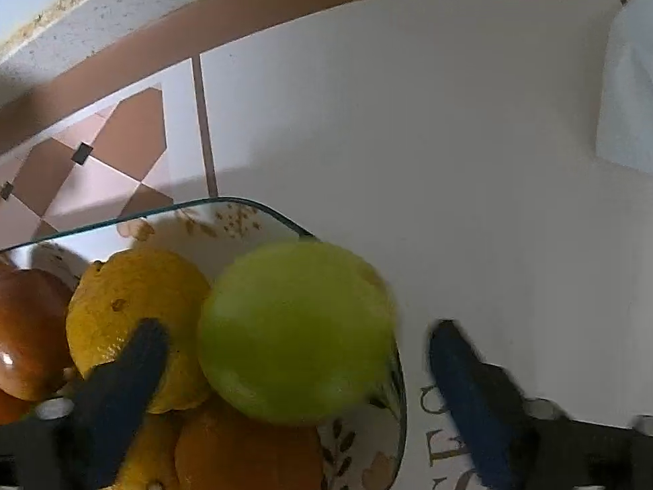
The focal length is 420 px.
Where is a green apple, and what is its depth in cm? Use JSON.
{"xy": [297, 329], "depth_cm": 10.7}
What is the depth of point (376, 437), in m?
0.14
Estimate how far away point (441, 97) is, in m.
0.17
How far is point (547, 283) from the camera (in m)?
0.15
